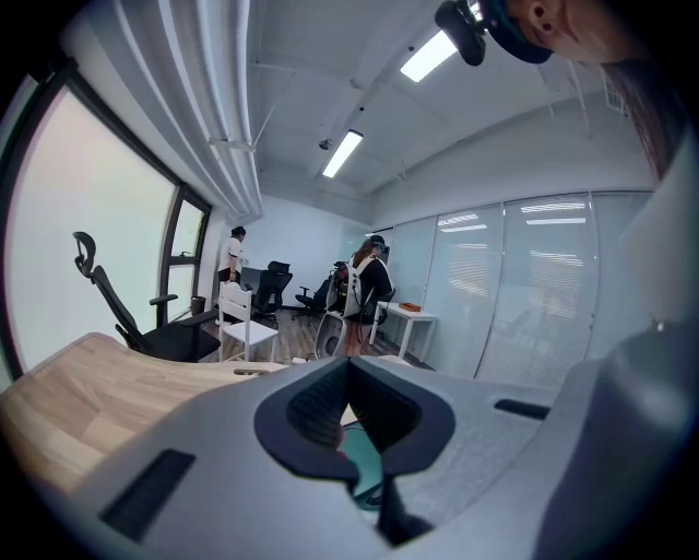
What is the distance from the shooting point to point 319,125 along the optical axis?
204.8 cm

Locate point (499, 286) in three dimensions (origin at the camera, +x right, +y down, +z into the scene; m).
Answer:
(1.821, 0.105, 1.554)

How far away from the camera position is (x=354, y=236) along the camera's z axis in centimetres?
425.6

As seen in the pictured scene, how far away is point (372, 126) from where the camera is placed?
2.01 meters

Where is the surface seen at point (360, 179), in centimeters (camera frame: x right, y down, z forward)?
(32.3, -237.8, 365.9)

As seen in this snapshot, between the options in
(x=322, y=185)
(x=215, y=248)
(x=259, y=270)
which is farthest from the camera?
(x=322, y=185)

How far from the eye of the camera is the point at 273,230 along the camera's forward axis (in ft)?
11.19

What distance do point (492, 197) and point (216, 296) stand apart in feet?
15.01

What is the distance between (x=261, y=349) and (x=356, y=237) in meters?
3.39

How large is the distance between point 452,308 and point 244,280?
385.0cm

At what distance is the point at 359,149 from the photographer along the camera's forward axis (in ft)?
8.52

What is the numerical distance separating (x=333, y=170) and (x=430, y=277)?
246.2 cm

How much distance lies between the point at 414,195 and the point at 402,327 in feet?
8.70

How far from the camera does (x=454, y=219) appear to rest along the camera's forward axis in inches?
87.99

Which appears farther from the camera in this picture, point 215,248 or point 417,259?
point 417,259

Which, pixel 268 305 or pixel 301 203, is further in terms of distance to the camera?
pixel 301 203

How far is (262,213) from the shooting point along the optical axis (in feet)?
10.09

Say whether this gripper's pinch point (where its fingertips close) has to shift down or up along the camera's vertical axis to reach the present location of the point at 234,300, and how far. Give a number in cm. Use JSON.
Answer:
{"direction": "down", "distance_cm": 13.0}

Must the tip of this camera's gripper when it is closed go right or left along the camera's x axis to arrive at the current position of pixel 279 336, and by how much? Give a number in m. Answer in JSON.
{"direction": "left", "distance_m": 1.084}

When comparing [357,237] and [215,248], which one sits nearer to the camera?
[215,248]

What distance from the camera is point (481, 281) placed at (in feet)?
5.83

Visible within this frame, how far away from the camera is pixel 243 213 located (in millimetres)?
3061

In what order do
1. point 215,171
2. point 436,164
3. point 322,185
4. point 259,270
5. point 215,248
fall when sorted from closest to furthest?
point 215,171, point 215,248, point 436,164, point 259,270, point 322,185

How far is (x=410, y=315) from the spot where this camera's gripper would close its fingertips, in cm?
219.4

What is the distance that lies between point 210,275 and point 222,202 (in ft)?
3.79

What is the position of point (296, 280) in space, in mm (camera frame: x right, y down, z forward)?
(-1200, 77, 3747)

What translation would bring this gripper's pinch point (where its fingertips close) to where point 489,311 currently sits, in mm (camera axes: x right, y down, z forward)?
(1722, 360, 1503)
